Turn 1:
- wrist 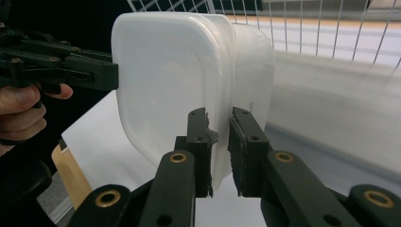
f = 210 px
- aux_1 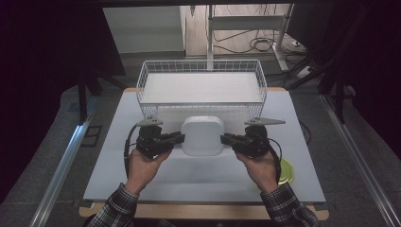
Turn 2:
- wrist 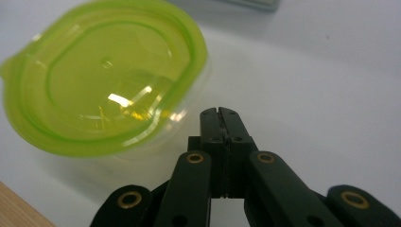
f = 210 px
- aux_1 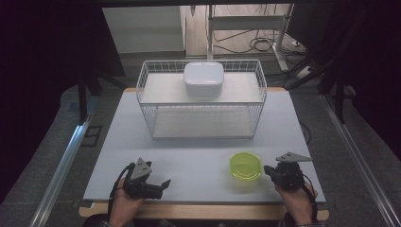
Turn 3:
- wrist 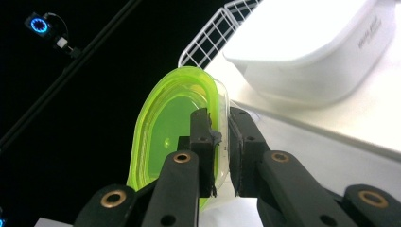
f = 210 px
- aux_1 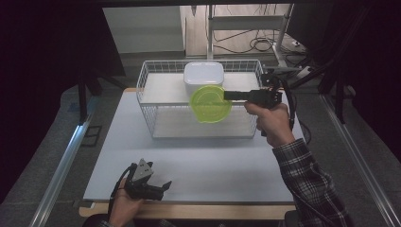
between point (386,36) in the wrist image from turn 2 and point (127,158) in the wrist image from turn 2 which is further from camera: point (386,36) in the wrist image from turn 2
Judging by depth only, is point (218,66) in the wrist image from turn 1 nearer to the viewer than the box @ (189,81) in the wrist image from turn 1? yes
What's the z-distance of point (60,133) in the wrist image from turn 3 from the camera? 105.6 centimeters
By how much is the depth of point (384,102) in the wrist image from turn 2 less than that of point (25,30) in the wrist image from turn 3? 74.6 centimeters
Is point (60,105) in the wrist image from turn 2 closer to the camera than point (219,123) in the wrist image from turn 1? no
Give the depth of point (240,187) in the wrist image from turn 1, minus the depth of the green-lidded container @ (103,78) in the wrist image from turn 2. -8.6 centimeters
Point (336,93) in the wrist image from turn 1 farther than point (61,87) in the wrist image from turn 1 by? 7.3 centimeters
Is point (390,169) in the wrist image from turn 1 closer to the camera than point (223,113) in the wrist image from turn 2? no
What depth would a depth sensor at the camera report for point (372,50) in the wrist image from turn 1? 31.2 centimeters
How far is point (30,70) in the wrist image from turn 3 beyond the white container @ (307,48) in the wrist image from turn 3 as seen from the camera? 80.1 centimeters
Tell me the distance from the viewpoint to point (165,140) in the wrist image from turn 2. 15.0 centimeters
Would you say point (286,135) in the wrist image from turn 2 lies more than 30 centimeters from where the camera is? no
